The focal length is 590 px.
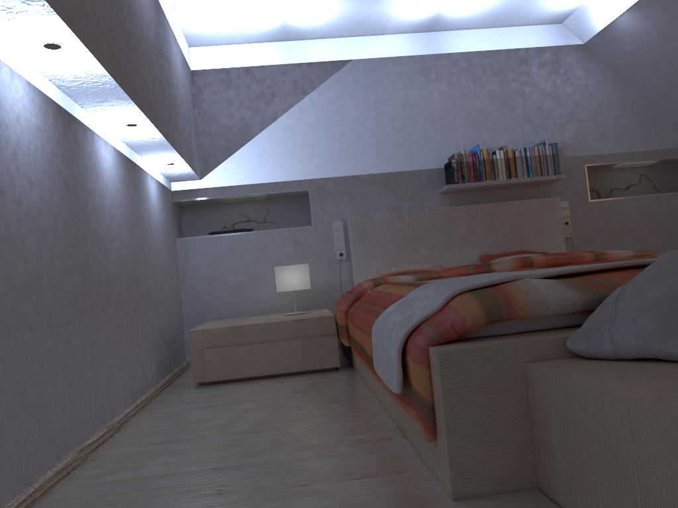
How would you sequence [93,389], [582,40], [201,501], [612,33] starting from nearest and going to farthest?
1. [201,501]
2. [93,389]
3. [612,33]
4. [582,40]

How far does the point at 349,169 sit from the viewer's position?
4.49 metres

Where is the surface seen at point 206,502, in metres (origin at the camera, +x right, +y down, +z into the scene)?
(-0.35, 0.66, 1.55)

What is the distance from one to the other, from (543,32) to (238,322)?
3292 mm

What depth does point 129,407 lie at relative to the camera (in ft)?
8.93

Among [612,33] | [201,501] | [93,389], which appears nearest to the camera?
[201,501]

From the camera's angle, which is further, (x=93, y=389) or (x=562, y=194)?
(x=562, y=194)

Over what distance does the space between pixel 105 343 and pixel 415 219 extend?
8.39 feet

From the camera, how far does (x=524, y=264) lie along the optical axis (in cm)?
340

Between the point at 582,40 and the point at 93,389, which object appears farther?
the point at 582,40

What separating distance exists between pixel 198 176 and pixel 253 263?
2.45ft

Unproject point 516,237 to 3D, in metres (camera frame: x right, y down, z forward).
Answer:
(1.35, -0.12, 4.47)

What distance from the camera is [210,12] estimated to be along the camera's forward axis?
390 centimetres

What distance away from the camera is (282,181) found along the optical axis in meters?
4.44

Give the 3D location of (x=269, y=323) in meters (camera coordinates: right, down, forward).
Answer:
(-0.41, 0.41, 3.45)

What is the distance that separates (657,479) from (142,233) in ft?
9.59

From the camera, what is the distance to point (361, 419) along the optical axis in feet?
7.42

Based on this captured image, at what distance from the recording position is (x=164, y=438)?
89.3 inches

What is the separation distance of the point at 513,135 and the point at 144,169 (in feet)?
9.17

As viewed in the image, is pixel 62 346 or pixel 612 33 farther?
pixel 612 33

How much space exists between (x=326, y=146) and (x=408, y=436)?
295 cm

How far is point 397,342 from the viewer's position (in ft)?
5.38

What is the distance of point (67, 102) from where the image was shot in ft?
7.57
